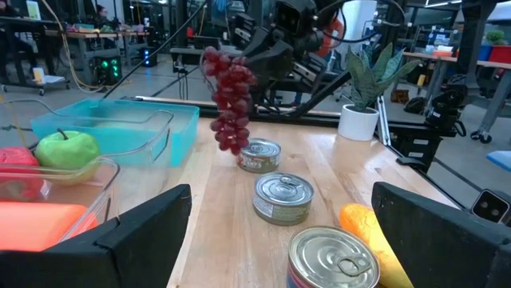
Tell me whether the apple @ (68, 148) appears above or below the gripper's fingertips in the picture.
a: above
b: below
a: above
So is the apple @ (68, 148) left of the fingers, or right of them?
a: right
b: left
b: left
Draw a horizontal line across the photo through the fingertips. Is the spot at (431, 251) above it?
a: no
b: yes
a: no
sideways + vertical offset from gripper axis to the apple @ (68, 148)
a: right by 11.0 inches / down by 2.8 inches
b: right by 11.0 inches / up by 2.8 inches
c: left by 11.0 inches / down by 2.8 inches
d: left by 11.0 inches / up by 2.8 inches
c: left by 11.0 inches / down by 2.8 inches
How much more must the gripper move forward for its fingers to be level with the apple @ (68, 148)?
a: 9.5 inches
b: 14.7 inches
a: 9.5 inches
